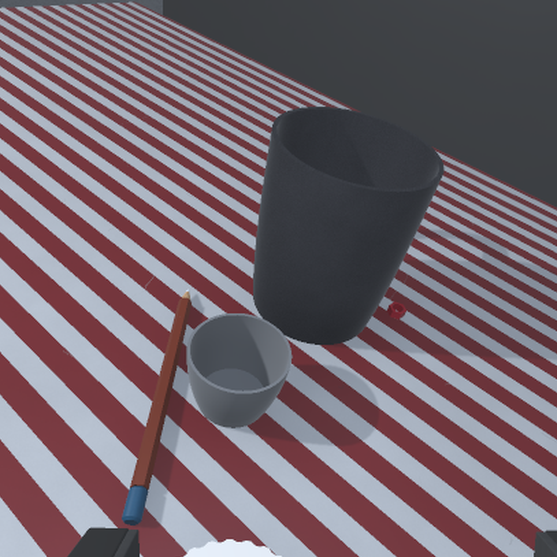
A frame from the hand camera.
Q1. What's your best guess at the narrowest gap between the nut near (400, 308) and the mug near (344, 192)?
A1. 1 centimeter

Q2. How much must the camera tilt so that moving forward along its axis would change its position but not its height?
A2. 40 degrees

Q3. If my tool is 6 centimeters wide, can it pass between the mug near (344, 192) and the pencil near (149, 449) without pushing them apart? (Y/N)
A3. N

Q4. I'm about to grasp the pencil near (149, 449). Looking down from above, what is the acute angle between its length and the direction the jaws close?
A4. 89 degrees

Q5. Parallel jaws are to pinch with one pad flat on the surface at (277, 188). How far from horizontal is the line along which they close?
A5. 0 degrees

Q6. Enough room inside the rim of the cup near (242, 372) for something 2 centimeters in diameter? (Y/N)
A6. Y

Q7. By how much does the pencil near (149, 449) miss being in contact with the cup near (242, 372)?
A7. 1 centimeter

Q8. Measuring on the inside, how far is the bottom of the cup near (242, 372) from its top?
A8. 3 centimeters

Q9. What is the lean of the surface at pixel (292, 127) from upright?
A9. 0 degrees

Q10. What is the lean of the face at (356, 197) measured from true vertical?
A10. 0 degrees

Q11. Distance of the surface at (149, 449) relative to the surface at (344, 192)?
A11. 13 centimeters

